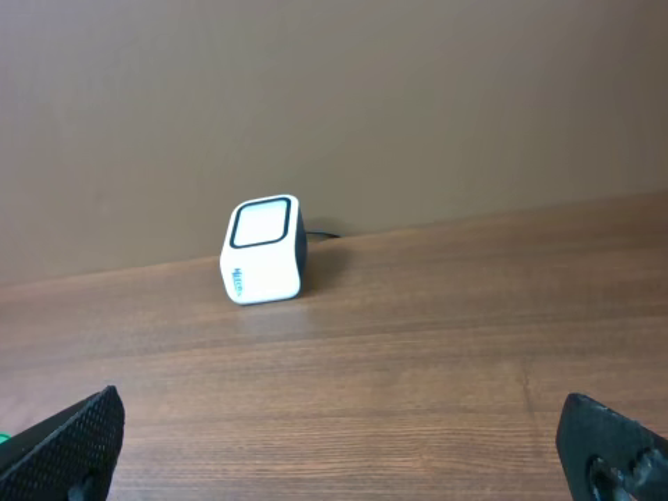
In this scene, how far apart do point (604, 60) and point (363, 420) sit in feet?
1.549

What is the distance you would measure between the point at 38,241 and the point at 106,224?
0.131m

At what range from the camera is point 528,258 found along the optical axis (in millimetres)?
486

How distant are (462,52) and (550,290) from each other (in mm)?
286

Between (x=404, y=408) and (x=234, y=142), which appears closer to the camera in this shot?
(x=404, y=408)

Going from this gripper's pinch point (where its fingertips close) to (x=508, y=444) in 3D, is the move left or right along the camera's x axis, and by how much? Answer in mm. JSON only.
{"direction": "right", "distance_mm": 111}

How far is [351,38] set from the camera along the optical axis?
52.3 centimetres

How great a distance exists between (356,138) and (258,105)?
132 millimetres

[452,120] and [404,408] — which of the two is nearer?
[404,408]

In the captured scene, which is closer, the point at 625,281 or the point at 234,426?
the point at 234,426

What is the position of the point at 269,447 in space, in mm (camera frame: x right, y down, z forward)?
(-47, 144, 330)

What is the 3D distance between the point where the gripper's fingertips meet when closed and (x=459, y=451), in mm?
233

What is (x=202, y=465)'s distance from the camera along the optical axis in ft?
1.081

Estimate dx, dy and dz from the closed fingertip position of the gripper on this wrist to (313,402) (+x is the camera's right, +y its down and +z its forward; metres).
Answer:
(-0.017, 0.087, 0.266)

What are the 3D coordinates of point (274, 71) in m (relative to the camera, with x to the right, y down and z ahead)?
(-0.072, -0.219, 0.553)

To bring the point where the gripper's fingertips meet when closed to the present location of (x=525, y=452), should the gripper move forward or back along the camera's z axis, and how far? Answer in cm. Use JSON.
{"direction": "forward", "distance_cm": 18.5}

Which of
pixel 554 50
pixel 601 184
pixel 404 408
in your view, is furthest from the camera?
pixel 601 184

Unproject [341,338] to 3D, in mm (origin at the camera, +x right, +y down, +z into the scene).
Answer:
(7, 84, 430)

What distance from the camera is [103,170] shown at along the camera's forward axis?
0.647 metres

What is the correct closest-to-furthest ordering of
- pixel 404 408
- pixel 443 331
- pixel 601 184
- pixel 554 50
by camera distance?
1. pixel 404 408
2. pixel 443 331
3. pixel 554 50
4. pixel 601 184

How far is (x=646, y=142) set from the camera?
0.533 m

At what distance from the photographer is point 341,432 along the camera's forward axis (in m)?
0.328

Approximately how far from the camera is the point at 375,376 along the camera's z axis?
1.220 feet

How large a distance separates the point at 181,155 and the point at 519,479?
0.546m

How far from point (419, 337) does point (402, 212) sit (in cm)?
24.8

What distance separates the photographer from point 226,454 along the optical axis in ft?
1.095

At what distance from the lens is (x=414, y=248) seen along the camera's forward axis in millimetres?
564
